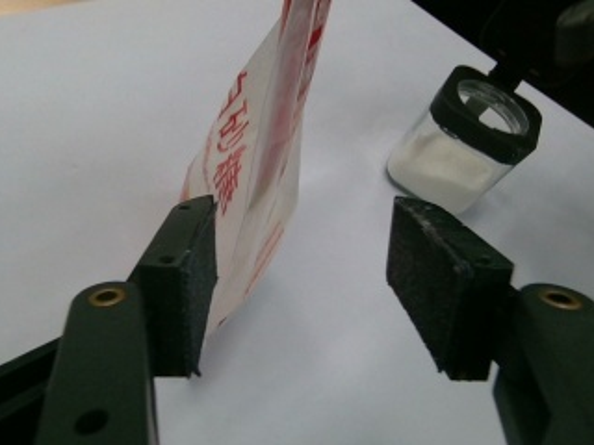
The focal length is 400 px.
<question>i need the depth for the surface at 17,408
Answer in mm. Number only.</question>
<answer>60</answer>
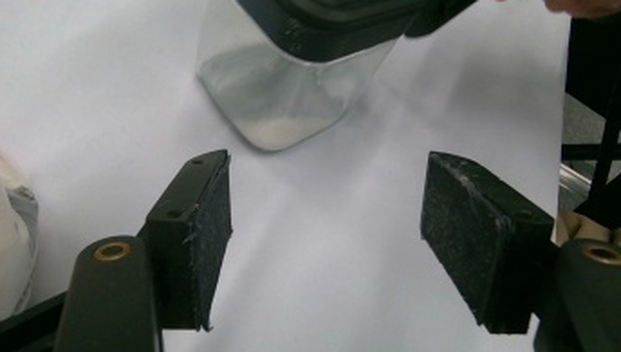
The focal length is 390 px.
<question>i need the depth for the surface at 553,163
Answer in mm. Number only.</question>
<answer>270</answer>
